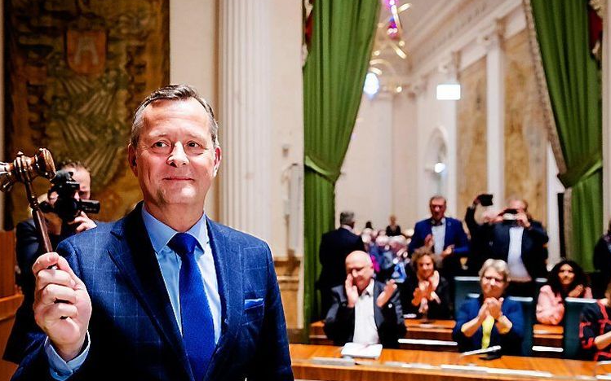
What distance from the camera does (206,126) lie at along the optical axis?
1.49 meters

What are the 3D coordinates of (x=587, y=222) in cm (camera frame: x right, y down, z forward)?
(298, 34, 701)

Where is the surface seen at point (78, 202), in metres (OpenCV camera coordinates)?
(-0.49, 0.03, 1.44)

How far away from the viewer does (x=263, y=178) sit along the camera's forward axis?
6.91 m

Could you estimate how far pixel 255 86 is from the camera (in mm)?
6858

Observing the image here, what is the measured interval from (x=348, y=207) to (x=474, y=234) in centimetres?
1397

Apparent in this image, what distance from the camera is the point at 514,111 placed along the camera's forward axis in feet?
37.9

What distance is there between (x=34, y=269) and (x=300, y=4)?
6.34 metres

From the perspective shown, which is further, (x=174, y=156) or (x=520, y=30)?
(x=520, y=30)

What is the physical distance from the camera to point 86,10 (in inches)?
274

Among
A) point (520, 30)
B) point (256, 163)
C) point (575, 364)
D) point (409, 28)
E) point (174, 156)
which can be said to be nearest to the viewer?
point (174, 156)

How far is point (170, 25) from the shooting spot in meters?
7.03

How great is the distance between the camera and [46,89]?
274 inches

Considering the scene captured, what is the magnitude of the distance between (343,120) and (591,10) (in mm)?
2917

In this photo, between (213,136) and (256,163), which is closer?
(213,136)

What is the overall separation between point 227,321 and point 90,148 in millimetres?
5893

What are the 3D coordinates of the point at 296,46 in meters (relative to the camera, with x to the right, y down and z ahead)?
(-0.10, -1.55, 7.12)

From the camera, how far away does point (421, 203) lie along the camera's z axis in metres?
19.6

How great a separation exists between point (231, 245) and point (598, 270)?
215 inches

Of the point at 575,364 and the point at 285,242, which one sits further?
the point at 285,242

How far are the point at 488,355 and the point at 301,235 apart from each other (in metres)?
3.40

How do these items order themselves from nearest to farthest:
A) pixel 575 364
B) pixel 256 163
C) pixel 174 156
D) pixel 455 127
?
pixel 174 156
pixel 575 364
pixel 256 163
pixel 455 127

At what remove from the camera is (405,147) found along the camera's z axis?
20.4 metres
